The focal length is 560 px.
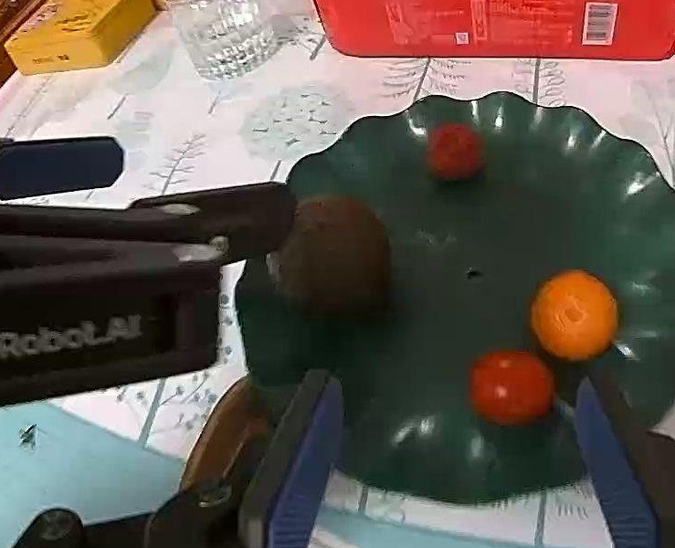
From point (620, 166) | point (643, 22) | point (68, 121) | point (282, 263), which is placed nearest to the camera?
point (282, 263)

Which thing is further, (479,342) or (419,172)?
(419,172)

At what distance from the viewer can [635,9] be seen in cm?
31.0

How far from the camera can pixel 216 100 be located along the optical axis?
0.438 m

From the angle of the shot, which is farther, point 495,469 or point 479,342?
point 479,342

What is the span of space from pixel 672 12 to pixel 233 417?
37.8cm

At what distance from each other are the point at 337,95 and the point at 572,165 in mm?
186

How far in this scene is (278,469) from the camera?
91mm

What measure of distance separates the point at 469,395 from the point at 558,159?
151 millimetres

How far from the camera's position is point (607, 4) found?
0.312 meters

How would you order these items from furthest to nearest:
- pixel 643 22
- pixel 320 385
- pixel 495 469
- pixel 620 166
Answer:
pixel 643 22 > pixel 620 166 > pixel 495 469 > pixel 320 385

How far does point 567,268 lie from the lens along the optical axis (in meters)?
0.271

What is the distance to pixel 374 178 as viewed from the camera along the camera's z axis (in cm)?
33.0

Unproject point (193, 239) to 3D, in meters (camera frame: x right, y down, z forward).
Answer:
(-0.030, -0.007, 0.111)

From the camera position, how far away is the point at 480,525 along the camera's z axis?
0.733ft

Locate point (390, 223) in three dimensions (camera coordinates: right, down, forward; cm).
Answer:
(3.0, -2.9, 31.5)

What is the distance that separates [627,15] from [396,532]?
0.352m

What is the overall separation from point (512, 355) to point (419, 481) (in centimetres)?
6.8

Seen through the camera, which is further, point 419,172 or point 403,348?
point 419,172

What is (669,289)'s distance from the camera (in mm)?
234

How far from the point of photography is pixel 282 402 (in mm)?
255

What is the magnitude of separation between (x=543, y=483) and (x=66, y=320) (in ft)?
0.628

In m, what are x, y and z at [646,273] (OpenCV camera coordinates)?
(0.153, 0.001, 0.248)
